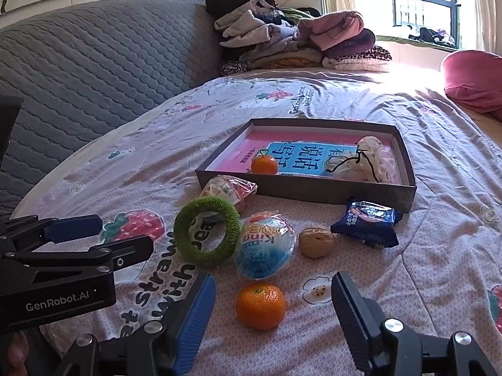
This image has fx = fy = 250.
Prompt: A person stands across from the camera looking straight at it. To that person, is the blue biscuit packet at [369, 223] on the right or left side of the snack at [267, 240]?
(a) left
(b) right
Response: a

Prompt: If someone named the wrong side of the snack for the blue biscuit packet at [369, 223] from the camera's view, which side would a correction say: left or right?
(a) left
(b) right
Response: b

